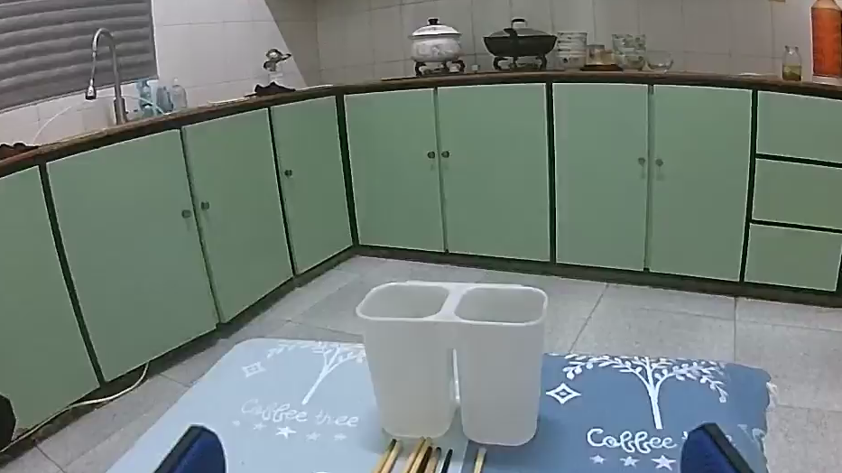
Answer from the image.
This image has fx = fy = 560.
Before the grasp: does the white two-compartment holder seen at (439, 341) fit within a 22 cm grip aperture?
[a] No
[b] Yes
[b] Yes

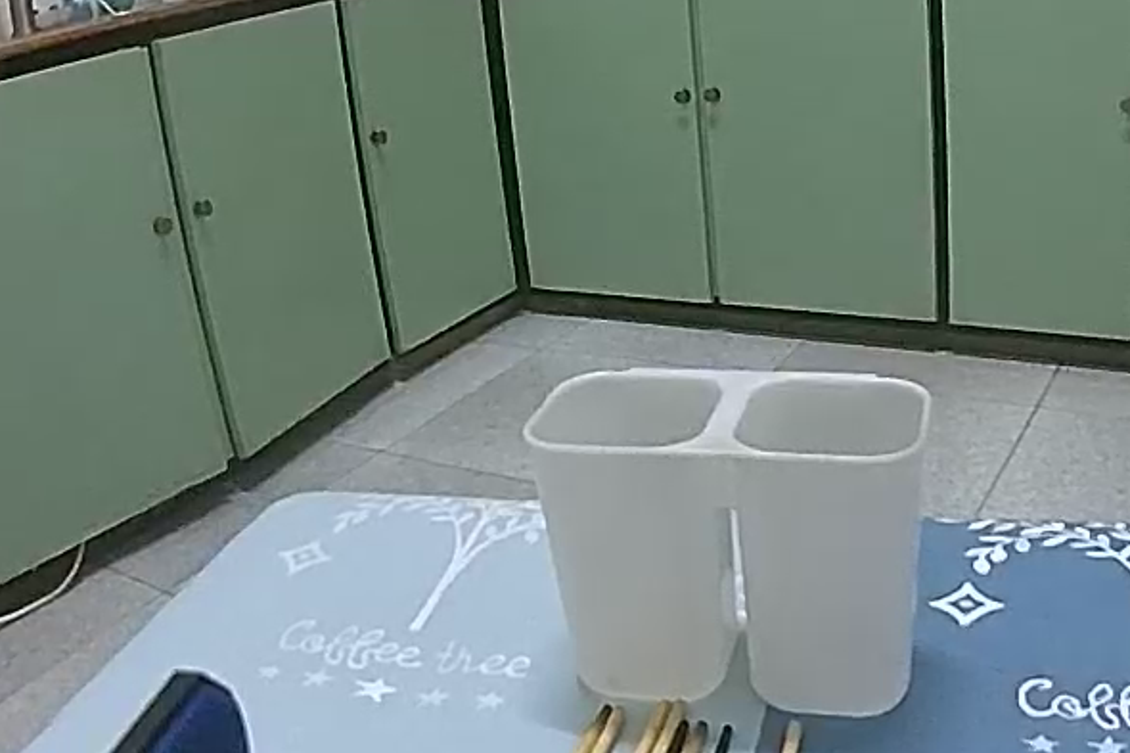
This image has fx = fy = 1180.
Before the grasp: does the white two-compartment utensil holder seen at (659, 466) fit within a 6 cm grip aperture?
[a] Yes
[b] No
[b] No

